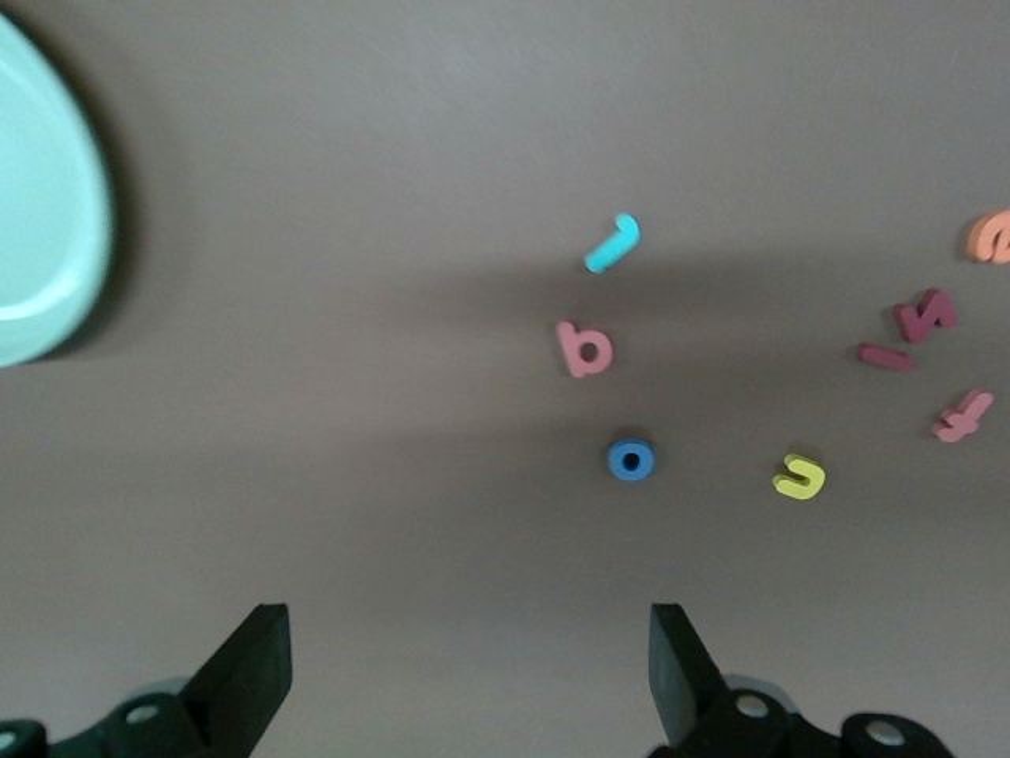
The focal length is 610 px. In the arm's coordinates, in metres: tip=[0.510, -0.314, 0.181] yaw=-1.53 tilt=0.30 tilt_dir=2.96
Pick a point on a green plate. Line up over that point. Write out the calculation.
Green plate: pixel (54, 182)
Going straight down, the gripper lands at: (512, 369)
Gap right in the image ≈ -0.235 m
Gap up in the image ≈ 0.105 m
Image right, in the arm's axes = (cos(yaw), sin(yaw)) = (cos(-1.53), sin(-1.53)) = (0.041, -0.999)
Image up, in the arm's axes = (-sin(yaw), cos(yaw)) = (0.999, 0.041)
Move = gap right × image right + gap up × image up = -0.235 × (0.041, -0.999) + 0.105 × (0.999, 0.041) = (0.095, 0.239) m
New position = tip + move = (0.510, -0.314) + (0.095, 0.239) = (0.605, -0.075) m
Length of the move = √(0.095² + 0.239²) = 0.257 m
Lined up before moving (within 0.02 m)? 0.257 ≥ 0.02, so no
